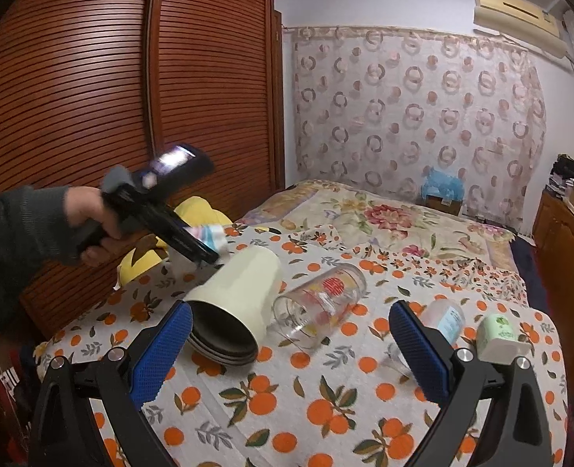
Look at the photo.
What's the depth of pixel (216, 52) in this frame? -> 0.793 m
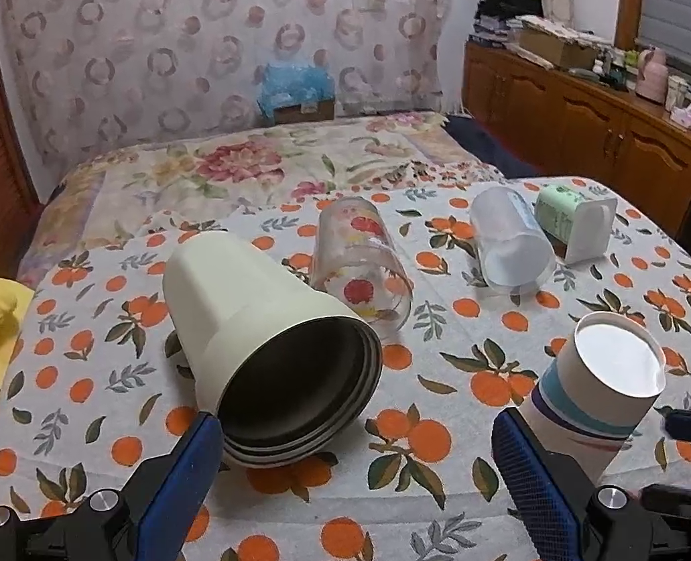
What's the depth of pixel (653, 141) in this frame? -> 1.083 m
